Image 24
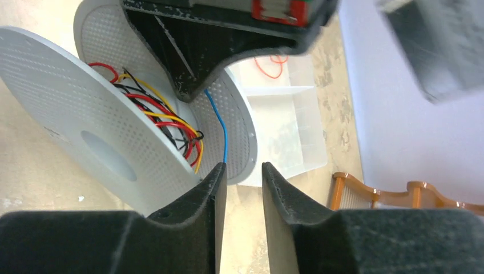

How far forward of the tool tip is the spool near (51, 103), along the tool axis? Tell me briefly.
1.5 inches forward.
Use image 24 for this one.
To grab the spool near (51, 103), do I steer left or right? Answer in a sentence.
It's left for the spool near (51, 103).
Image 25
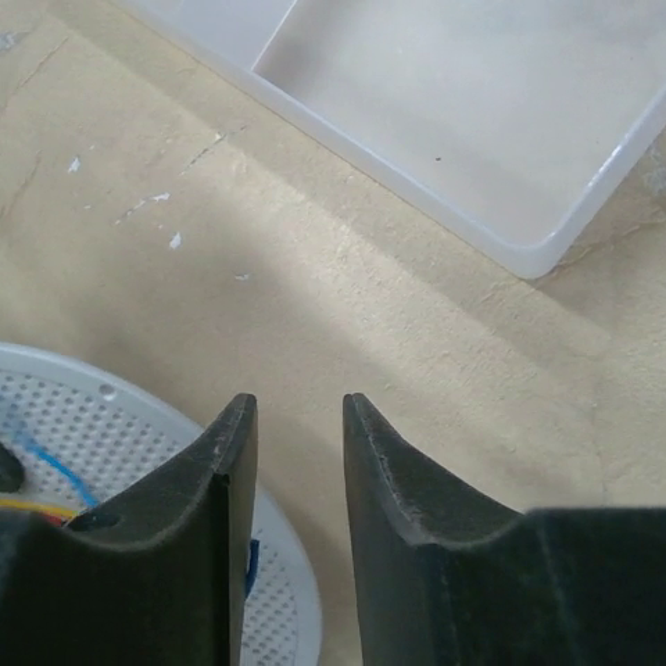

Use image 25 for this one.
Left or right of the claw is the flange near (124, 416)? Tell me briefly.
Easy: left.
